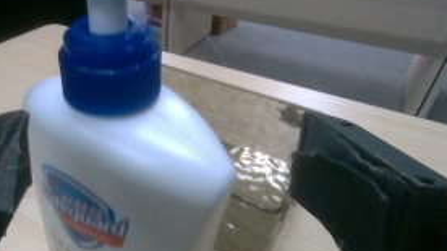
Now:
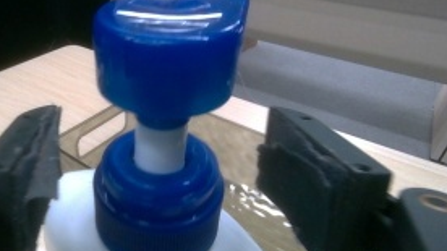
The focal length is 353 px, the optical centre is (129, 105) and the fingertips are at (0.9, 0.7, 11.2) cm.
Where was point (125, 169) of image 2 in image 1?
[81, 32]
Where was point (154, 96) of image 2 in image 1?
out of view
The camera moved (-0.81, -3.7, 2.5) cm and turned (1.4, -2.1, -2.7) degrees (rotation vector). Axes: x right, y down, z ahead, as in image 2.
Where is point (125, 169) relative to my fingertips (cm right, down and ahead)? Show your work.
Match in image 1: (81, 32)
Lens distortion: small
Without the rotation = (81, 32) rotated by (-1.4, 2.1, 2.7) degrees = (98, 39)
Disparity in y = 39 - 169 = -130 px
Pixels from centre = 39 - 105 = -66 px
Depth = (focal length * move down - pixels from centre * move ahead) / disparity = (353 * (-3.7) - (-66) * 2.5) / (-130) = (-1306.1 - (-165)) / (-130) = -1141.1 / (-130) = 8.8 cm
Right of the camera = (x - centre x) * depth / focal length = (125 - 129) * 8.8 / 353 = -0.1 cm
Down from the camera = (y - centre y) * depth / focal length = (169 - 105) * 8.8 / 353 = 1.6 cm
Offset = (right, down, depth) - fingertips = (-0.1, 1.6, 8.8) - (0.9, 0.7, 11.2) = (-1.0, 0.9, -2.4) cm
Would closing now pinch that exact spot? maybe
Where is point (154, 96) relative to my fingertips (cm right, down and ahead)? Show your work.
Match in image 1: out of view, so can't triangulate
Depth: about 7.4 cm
Right of the camera = (x - centre x) * depth / focal length = (154 - 129) * 7.4 / 353 = 0.5 cm
Down from the camera = (y - centre y) * depth / focal length = (96 - 105) * 7.4 / 353 = -0.2 cm
Offset = (right, down, depth) - fingertips = (0.5, -0.2, 7.4) - (0.9, 0.7, 11.2) = (-0.4, -0.9, -3.8) cm
Would closing now pinch that exact spot? no
